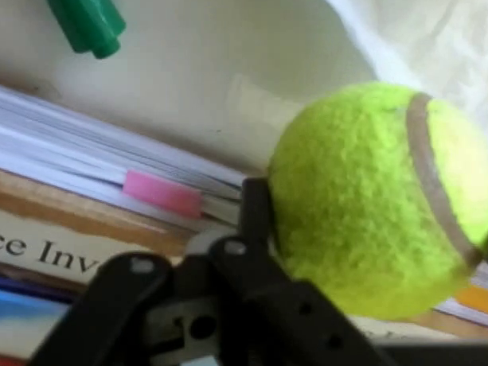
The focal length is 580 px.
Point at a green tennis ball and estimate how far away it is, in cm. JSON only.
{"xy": [382, 171], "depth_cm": 13.5}
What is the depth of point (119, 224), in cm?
17.1
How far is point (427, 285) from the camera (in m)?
0.137
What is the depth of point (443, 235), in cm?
13.4
